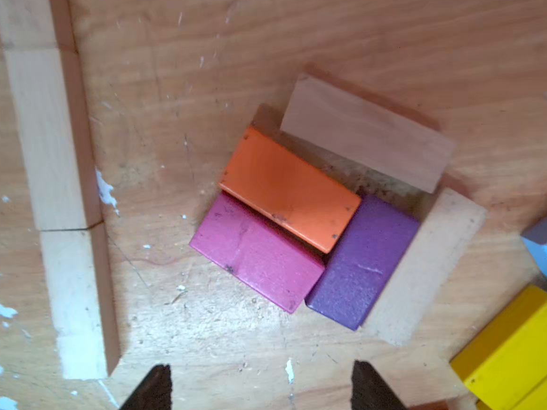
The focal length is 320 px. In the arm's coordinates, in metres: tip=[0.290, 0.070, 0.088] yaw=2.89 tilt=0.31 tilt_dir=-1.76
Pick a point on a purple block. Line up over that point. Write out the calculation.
Purple block: pixel (363, 263)
Spot straight below the gripper: (267, 292)
Gap right in the image ≈ 0.046 m
Gap up in the image ≈ 0.014 m
Image right, in the arm's axes = (cos(yaw), sin(yaw)) = (cos(2.89), sin(2.89)) = (-0.969, 0.249)
Image up, in the arm's axes = (-sin(yaw), cos(yaw)) = (-0.249, -0.969)
Move = gap right × image right + gap up × image up = 0.046 × (-0.969, 0.249) + 0.014 × (-0.249, -0.969) = (-0.048, -0.002) m
Goal = tip + move = (0.290, 0.070) + (-0.048, -0.002) = (0.242, 0.068) m
Distance to move = √((-0.048)² + (-0.002)²) = 0.048 m
Already lined up (within 0.02 m)? 0.048 ≥ 0.02, so no
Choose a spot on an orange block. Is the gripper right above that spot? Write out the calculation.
Orange block: pixel (289, 189)
Spot straight below the gripper: (267, 292)
Gap right in the image ≈ 0.010 m
Gap up in the image ≈ 0.047 m
Image right, in the arm's axes = (cos(yaw), sin(yaw)) = (cos(2.89), sin(2.89)) = (-0.969, 0.249)
Image up, in the arm's axes = (-sin(yaw), cos(yaw)) = (-0.249, -0.969)
Move = gap right × image right + gap up × image up = 0.010 × (-0.969, 0.249) + 0.047 × (-0.249, -0.969) = (-0.021, -0.043) m
Goal = tip + move = (0.290, 0.070) + (-0.021, -0.043) = (0.269, 0.027) m
Distance to move = √((-0.021)² + (-0.043)²) = 0.048 m
Lined up (within 0.02 m)? 0.048 ≥ 0.02, so no
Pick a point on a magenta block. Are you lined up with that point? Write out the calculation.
Magenta block: pixel (256, 251)
Spot straight below the gripper: (267, 292)
Gap right in the image ≈ -0.006 m
Gap up in the image ≈ 0.019 m
Image right, in the arm's axes = (cos(yaw), sin(yaw)) = (cos(2.89), sin(2.89)) = (-0.969, 0.249)
Image up, in the arm's axes = (-sin(yaw), cos(yaw)) = (-0.249, -0.969)
Move = gap right × image right + gap up × image up = -0.006 × (-0.969, 0.249) + 0.019 × (-0.249, -0.969) = (0.001, -0.020) m
Goal = tip + move = (0.290, 0.070) + (0.001, -0.020) = (0.291, 0.050) m
Distance to move = √(0.001² + (-0.020)²) = 0.02002 m
Lined up (within 0.02 m)? 0.02002 ≥ 0.02, so no
